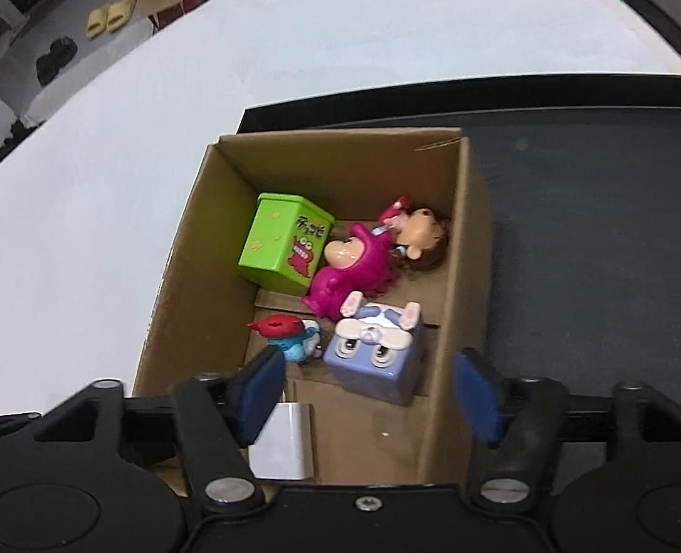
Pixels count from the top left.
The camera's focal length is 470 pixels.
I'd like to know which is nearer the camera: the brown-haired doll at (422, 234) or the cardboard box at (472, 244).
That would be the cardboard box.
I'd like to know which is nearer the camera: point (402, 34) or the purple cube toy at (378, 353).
That would be the purple cube toy at (378, 353).
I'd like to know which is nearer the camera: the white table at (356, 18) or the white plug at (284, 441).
That would be the white plug.
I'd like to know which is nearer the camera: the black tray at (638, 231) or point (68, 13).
That would be the black tray at (638, 231).
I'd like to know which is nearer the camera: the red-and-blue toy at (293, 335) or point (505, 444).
That would be point (505, 444).
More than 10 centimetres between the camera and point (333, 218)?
yes
